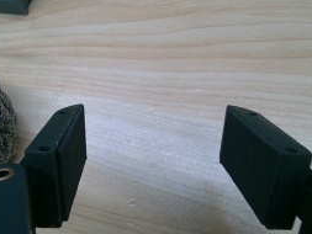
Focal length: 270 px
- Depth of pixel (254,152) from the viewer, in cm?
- ~8.3 centimetres
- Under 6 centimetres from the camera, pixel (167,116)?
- no
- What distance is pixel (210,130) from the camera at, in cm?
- ~13.8 centimetres
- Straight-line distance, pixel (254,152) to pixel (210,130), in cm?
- ~5.5 centimetres
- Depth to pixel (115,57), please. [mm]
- ~170 millimetres
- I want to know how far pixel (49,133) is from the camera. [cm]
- ~7.7 centimetres
